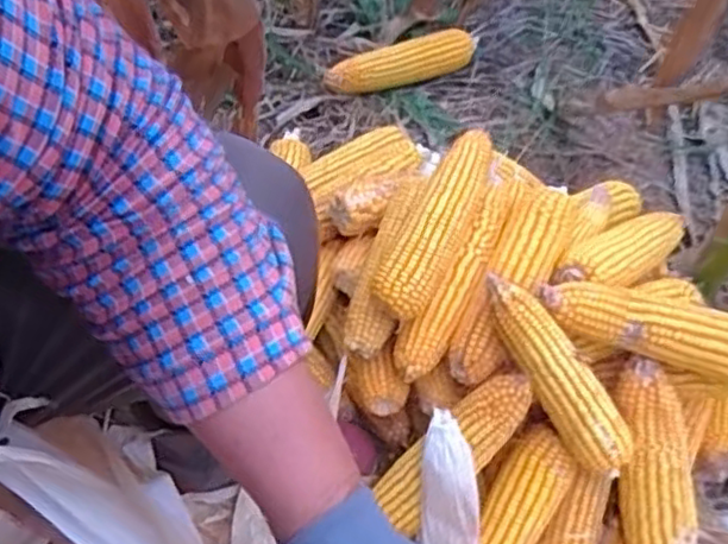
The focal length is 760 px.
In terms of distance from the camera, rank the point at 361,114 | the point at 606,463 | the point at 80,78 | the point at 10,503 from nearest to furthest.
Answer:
the point at 80,78
the point at 10,503
the point at 606,463
the point at 361,114

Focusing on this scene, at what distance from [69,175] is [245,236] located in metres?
0.081

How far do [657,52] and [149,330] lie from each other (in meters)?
1.040

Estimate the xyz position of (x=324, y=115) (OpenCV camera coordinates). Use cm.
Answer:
(-5.4, -21.1, 102.6)

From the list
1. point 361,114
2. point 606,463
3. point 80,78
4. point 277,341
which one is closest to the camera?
point 80,78

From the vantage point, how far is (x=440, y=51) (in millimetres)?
1090

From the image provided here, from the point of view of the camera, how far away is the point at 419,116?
3.400 feet

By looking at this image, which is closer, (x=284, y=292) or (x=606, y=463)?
(x=284, y=292)

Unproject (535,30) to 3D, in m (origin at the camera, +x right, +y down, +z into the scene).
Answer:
(0.268, -0.378, 1.205)

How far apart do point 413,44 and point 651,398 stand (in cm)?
60.2

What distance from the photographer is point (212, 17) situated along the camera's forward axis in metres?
0.390

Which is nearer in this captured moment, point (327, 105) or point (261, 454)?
point (261, 454)

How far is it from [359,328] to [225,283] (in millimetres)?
410

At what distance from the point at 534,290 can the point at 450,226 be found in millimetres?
95

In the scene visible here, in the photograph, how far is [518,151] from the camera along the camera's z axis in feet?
3.378

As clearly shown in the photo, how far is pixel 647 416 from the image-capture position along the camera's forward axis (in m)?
0.703

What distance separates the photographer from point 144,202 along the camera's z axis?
12.88 inches

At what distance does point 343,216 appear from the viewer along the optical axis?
2.598 ft

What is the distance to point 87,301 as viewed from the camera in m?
0.343

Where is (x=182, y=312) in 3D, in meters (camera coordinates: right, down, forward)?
(-0.079, 0.018, 0.330)

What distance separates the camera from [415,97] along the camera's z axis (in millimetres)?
1067

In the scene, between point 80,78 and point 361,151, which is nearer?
point 80,78

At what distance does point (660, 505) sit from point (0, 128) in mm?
657
